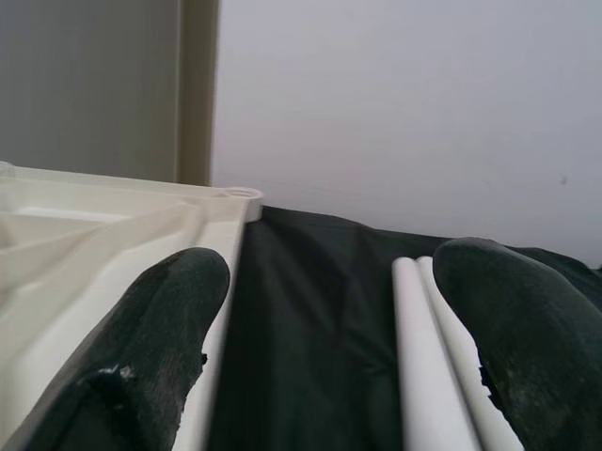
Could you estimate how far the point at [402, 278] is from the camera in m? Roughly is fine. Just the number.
0.34
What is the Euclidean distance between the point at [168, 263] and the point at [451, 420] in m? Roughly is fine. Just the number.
0.16
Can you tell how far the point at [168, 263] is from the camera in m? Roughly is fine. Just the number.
0.08
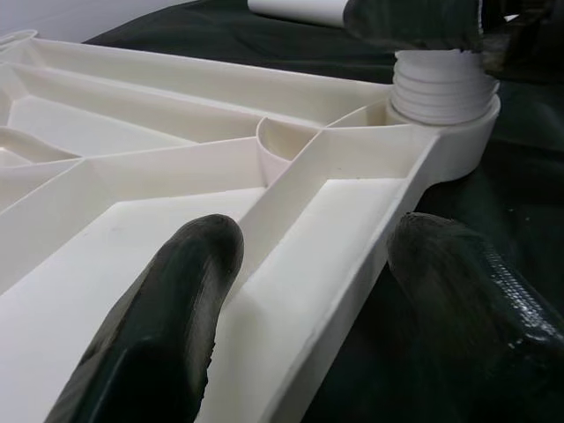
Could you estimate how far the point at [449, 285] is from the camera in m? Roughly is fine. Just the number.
0.07
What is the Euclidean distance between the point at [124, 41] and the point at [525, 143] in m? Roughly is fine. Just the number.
0.37
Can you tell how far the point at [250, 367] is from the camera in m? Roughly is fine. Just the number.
0.10
